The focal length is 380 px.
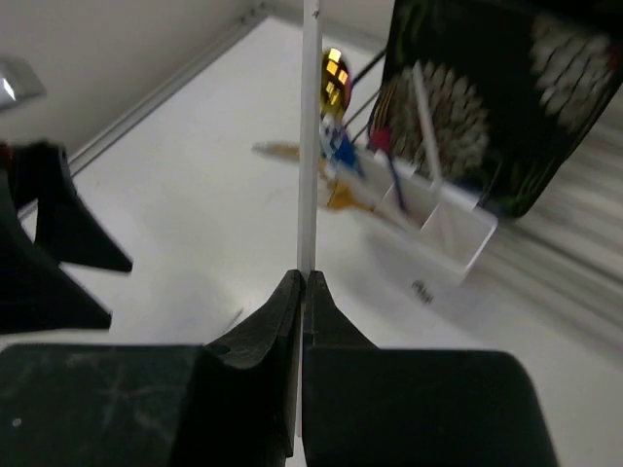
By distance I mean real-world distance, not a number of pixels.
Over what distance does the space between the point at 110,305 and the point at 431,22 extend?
493mm

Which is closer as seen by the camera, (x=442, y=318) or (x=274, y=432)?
(x=274, y=432)

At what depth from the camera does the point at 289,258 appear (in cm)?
48.6

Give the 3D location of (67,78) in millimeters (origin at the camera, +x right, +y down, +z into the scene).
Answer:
(-416, -252, 623)

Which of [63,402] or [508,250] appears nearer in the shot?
[63,402]

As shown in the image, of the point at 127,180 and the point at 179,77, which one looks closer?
the point at 127,180

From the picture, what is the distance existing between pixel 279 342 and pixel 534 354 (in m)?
0.40

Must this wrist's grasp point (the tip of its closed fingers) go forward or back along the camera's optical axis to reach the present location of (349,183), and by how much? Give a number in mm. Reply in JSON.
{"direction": "forward", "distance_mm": 177}

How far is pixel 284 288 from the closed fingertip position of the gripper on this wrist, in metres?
0.03

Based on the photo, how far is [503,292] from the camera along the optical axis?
0.42 meters

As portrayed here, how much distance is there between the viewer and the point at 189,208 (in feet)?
1.80

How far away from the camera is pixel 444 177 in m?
0.44

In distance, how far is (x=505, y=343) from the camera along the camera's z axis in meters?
0.40

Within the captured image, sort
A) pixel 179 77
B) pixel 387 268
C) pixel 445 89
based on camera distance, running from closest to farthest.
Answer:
pixel 445 89 → pixel 387 268 → pixel 179 77

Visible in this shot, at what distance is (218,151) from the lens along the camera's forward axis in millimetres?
594

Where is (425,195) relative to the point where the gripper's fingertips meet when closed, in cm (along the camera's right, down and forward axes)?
(10.1, -5.1, 19.4)

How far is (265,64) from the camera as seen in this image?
0.68 m

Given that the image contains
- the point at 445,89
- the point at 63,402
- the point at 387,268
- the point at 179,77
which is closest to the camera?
the point at 63,402

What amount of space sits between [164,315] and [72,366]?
481mm

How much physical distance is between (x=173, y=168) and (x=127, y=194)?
0.08m

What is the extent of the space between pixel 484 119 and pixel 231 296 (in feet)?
1.14

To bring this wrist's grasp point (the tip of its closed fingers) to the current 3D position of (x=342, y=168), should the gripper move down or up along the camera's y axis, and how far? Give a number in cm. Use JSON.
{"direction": "up", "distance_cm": 6.9}

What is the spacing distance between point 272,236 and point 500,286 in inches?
11.14

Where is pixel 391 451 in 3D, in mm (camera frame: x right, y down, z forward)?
(5, 17, 28)

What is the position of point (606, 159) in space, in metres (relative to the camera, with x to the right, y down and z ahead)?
(0.339, -0.085, 0.446)

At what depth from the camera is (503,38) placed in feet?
1.04

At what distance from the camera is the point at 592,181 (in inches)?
17.33
